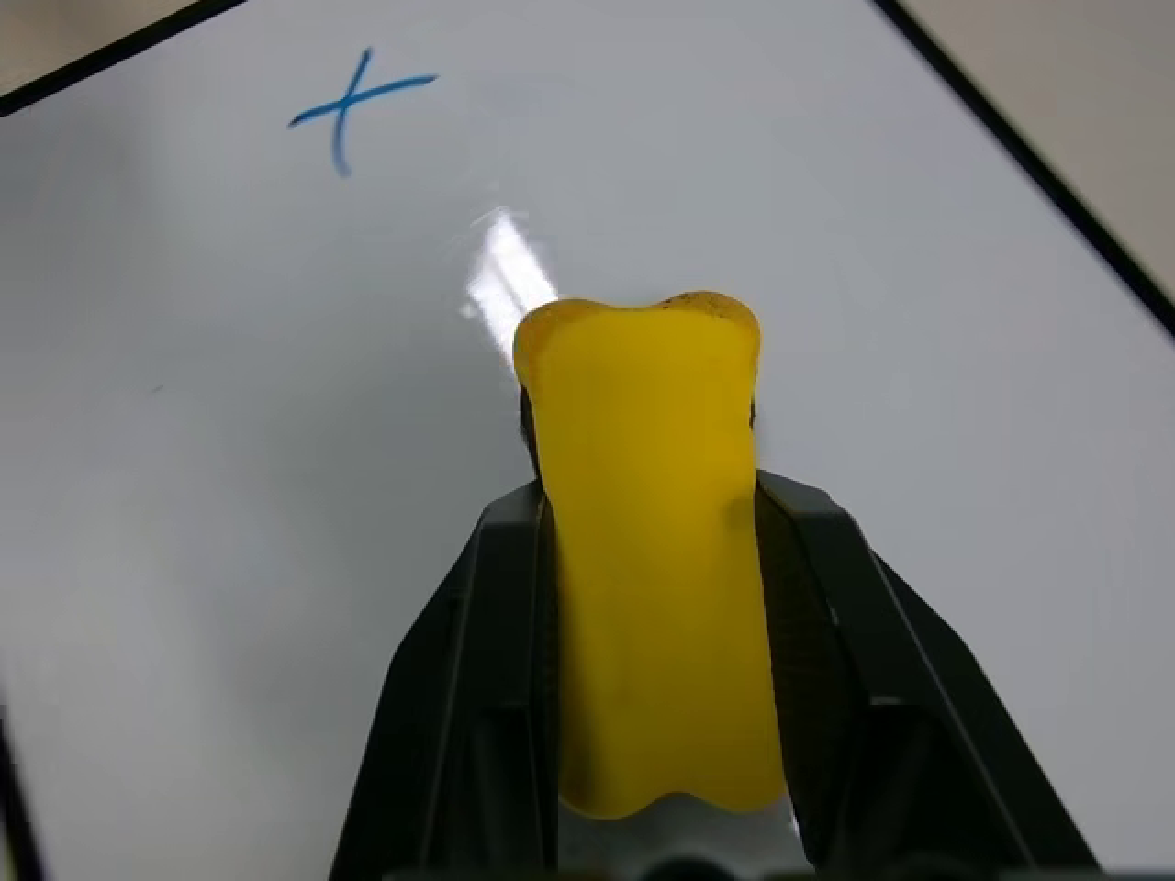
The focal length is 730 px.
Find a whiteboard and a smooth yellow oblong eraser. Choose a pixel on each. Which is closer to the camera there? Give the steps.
Whiteboard: pixel (197, 595), depth ≈ 12.5 cm
Smooth yellow oblong eraser: pixel (643, 393), depth ≈ 9.5 cm
Comparison: 9.5 < 12.5
Closer: smooth yellow oblong eraser
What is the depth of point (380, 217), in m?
0.15
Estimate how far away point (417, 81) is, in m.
0.15
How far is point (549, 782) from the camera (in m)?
0.07
